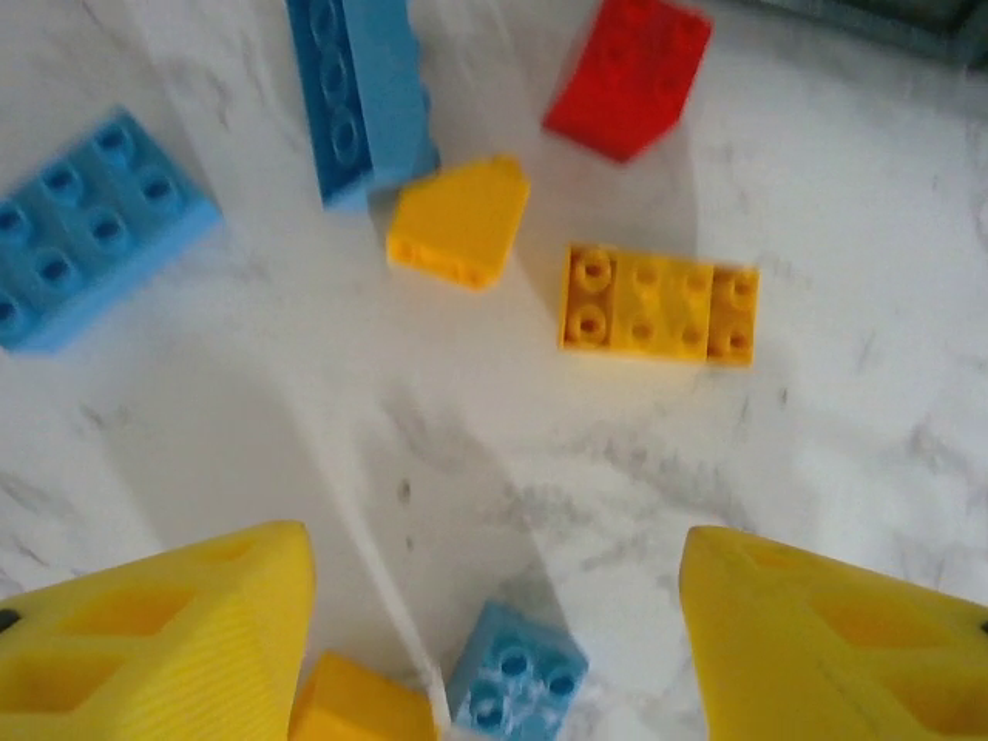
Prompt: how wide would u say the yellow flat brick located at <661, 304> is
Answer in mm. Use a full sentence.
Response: The estimated width of the yellow flat brick located at <661, 304> is 32 millimetres.

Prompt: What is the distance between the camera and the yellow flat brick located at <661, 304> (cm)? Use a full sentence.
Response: The depth of the yellow flat brick located at <661, 304> is 18.3 centimetres.

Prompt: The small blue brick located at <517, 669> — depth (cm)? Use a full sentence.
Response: The small blue brick located at <517, 669> has a depth from the camera of 17.4 centimetres.

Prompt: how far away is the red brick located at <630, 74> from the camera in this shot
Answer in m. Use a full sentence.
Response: The depth of the red brick located at <630, 74> is 0.159 metres.

